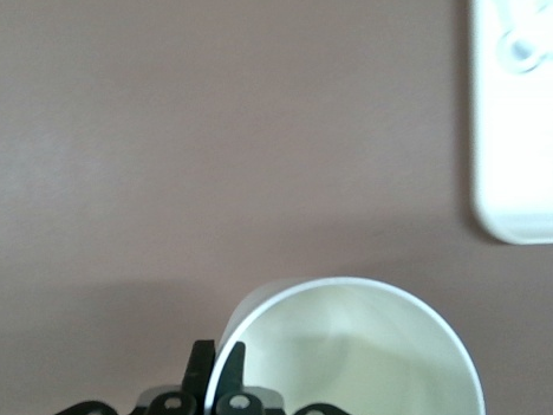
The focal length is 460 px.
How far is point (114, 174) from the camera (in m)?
0.30
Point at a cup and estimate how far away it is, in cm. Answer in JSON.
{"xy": [349, 342], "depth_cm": 19.4}
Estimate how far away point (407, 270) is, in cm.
31.2
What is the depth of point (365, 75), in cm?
30.7
